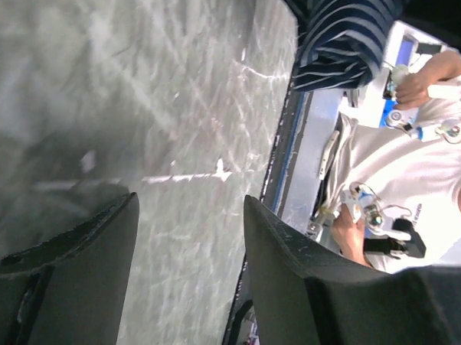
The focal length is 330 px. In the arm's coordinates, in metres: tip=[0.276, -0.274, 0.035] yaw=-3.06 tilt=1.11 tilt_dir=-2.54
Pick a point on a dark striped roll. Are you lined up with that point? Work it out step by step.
Dark striped roll: pixel (346, 8)
Spot straight below the gripper: (146, 188)
Gap right in the image ≈ 0.072 m
Gap up in the image ≈ 0.080 m
Image right, in the arm's axes = (cos(yaw), sin(yaw)) = (cos(-3.06), sin(-3.06)) = (-0.997, -0.082)
Image up, in the arm's axes = (-sin(yaw), cos(yaw)) = (0.082, -0.997)
Move = gap right · image right + gap up · image up = 0.072 · (-0.997, -0.082) + 0.080 · (0.082, -0.997) = (-0.065, -0.086) m
New position = tip + move = (0.276, -0.274) + (-0.065, -0.086) = (0.211, -0.360) m
Distance to move = √((-0.065)² + (-0.086)²) = 0.108 m
Lined up (within 0.02 m)? 0.108 ≥ 0.02, so no
